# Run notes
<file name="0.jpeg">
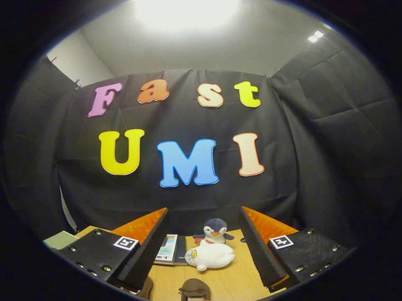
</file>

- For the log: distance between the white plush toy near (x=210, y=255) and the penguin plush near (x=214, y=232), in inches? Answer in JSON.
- {"answer_in": 4.6}
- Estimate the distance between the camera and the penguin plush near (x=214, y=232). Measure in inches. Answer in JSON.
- {"answer_in": 17.2}
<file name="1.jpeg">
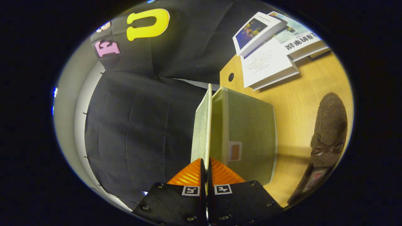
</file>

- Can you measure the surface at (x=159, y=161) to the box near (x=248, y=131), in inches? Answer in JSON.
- {"answer_in": 32.6}
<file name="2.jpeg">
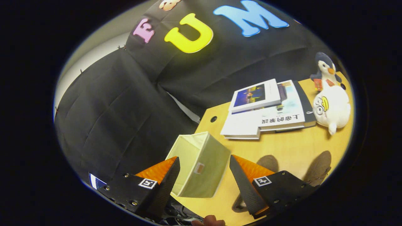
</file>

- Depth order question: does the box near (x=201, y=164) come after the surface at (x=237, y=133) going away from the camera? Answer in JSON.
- {"answer": false}
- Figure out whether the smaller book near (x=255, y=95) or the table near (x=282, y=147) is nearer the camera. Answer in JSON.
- {"answer": "table"}
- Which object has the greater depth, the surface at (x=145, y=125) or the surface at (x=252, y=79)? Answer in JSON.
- {"answer": "surface at (x=145, y=125)"}
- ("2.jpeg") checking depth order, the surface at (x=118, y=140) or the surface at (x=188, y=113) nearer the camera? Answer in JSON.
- {"answer": "surface at (x=118, y=140)"}
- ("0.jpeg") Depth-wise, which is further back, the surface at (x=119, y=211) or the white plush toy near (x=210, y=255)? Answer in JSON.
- {"answer": "surface at (x=119, y=211)"}
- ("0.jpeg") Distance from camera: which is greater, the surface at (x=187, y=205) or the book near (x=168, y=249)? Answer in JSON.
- {"answer": "surface at (x=187, y=205)"}
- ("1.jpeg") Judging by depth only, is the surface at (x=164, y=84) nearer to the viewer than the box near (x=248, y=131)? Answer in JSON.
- {"answer": false}
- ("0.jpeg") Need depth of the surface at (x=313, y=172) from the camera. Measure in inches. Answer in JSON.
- {"answer_in": 22.5}
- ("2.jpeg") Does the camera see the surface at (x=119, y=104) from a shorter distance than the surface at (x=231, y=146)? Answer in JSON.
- {"answer": false}
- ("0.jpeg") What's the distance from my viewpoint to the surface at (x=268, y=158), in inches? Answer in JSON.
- {"answer_in": 30.8}
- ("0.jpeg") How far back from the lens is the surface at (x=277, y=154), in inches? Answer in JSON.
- {"answer_in": 30.5}
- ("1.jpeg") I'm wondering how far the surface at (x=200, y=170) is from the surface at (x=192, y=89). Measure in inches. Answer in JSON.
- {"answer_in": 36.7}
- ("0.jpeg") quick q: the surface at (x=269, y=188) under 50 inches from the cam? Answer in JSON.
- {"answer": true}
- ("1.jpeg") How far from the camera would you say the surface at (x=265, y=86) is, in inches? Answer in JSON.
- {"answer_in": 10.6}
